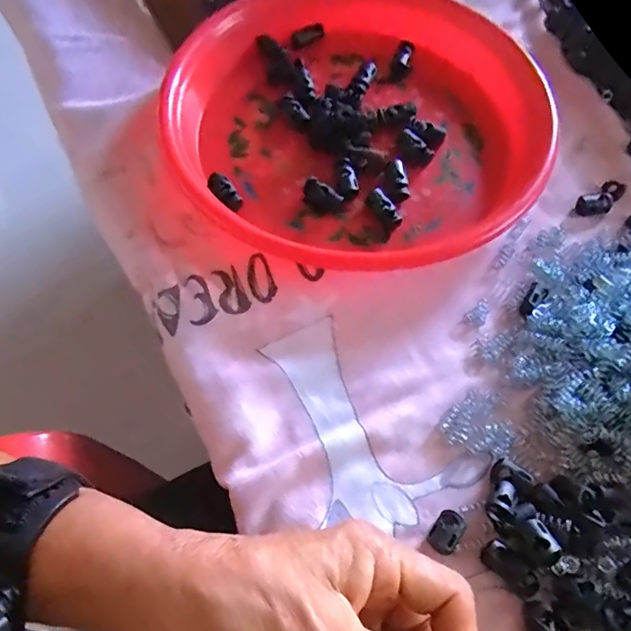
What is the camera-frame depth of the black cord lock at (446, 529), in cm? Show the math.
Opposite edges: (457, 512), (437, 553)
True size across the line of sight ~ 2.3 cm
Size in pixels = sqrt((457 - 437)**2 + (553 - 512)**2) = 46 px
Focal length ~ 500 px
Distance = focal length * true size / size in pixels = 500 * 2.3 / 46 = 25.0 cm
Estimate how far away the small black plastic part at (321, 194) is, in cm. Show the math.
Opposite edges: (303, 188), (343, 210)
True size across the line of sight ~ 2.9 cm
Size in pixels = sqrt((343 - 303)**2 + (210 - 188)**2) = 46 px
Distance = focal length * true size / size in pixels = 500 * 2.9 / 46 = 31.5 cm
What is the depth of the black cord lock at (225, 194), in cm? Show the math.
Opposite edges: (210, 174), (240, 209)
True size across the line of sight ~ 2.9 cm
Size in pixels = sqrt((240 - 210)**2 + (209 - 174)**2) = 46 px
Distance = focal length * true size / size in pixels = 500 * 2.9 / 46 = 31.5 cm
